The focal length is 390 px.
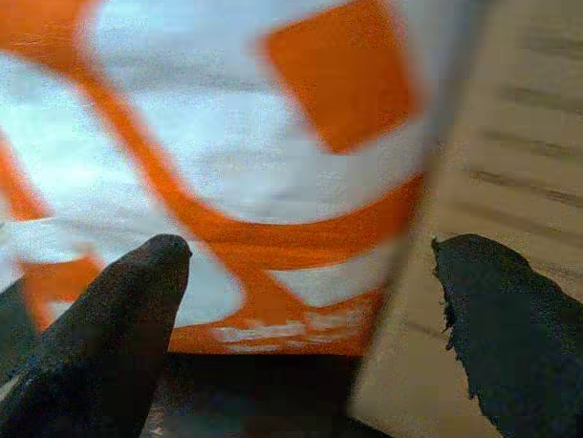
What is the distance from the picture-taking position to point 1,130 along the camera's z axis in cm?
18.2

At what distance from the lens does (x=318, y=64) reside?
148 millimetres

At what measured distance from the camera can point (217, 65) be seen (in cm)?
14.7

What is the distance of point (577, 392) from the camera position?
5.9 centimetres

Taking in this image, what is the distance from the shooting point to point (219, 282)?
0.221 metres

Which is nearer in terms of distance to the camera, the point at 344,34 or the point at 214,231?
the point at 344,34

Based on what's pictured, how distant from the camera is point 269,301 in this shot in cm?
23.2

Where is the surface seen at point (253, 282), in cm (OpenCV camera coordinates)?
(-2.2, 3.6, 22.1)

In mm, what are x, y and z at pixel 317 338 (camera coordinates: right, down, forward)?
(17, 78, 257)

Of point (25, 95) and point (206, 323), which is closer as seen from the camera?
point (25, 95)

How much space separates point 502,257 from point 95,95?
0.533 ft

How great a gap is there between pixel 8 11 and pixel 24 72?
2.3 cm

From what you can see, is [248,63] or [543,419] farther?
[248,63]

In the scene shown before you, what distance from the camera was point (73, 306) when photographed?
6.8 cm

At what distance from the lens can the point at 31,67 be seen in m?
0.161

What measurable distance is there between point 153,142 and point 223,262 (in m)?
0.074

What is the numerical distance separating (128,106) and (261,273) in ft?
0.354

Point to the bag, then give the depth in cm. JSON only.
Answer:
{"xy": [248, 160], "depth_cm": 17.1}
